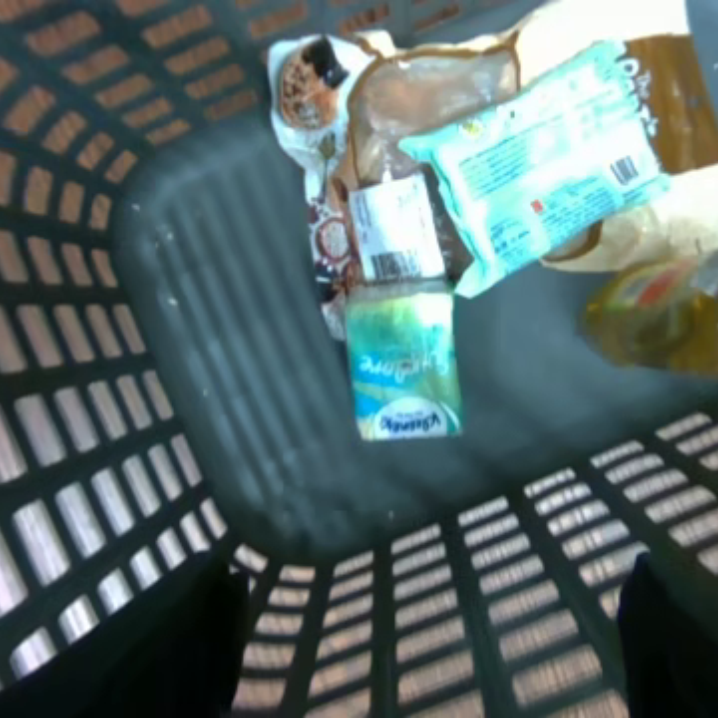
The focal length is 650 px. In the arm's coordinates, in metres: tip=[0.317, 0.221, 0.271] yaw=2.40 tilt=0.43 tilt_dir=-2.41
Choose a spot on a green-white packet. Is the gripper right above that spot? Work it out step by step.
Green-white packet: pixel (405, 363)
Where the gripper would land: (390, 417)
Offset right in the picture ≈ 0.008 m
Offset up in the picture ≈ 0.026 m
Picture right, in the arm's axes = (cos(yaw), sin(yaw)) = (cos(2.40), sin(2.40)) = (-0.737, 0.675)
Picture up, in the arm's axes = (-sin(yaw), cos(yaw)) = (-0.675, -0.737)
Move = offset right · picture right + offset up · picture up = 0.008 · (-0.737, 0.675) + 0.026 · (-0.675, -0.737) = (-0.023, -0.014) m
New position = tip + move = (0.317, 0.221) + (-0.023, -0.014) = (0.294, 0.207) m
Distance to move = √((-0.023)² + (-0.014)²) = 0.027 m
Lined up (within 0.02 m)? 0.027 ≥ 0.02, so no
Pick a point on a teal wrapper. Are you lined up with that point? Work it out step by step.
Teal wrapper: pixel (555, 160)
Where the gripper would land: (390, 417)
Offset right in the picture ≈ 0.074 m
Offset up in the picture ≈ 0.119 m
Picture right, in the arm's axes = (cos(yaw), sin(yaw)) = (cos(2.40), sin(2.40)) = (-0.737, 0.675)
Picture up, in the arm's axes = (-sin(yaw), cos(yaw)) = (-0.675, -0.737)
Move = offset right · picture right + offset up · picture up = 0.074 · (-0.737, 0.675) + 0.119 · (-0.675, -0.737) = (-0.135, -0.038) m
New position = tip + move = (0.317, 0.221) + (-0.135, -0.038) = (0.182, 0.183) m
Distance to move = √((-0.135)² + (-0.038)²) = 0.140 m
Lined up (within 0.02 m)? 0.140 ≥ 0.02, so no
